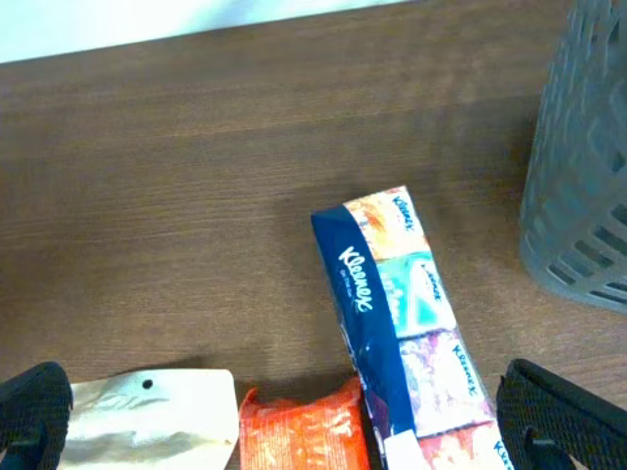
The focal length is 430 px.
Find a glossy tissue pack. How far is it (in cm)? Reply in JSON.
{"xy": [427, 400], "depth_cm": 24.3}
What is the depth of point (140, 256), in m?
0.374
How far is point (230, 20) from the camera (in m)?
0.473
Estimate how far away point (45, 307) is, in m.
0.366
